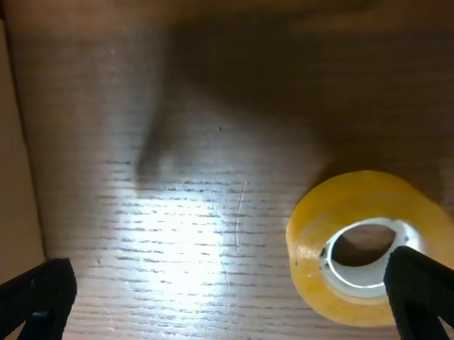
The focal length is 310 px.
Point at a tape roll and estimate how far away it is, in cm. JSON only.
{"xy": [366, 197], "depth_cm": 10.0}
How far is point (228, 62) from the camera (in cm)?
10.7
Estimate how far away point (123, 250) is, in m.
0.137
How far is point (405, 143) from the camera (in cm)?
10.9
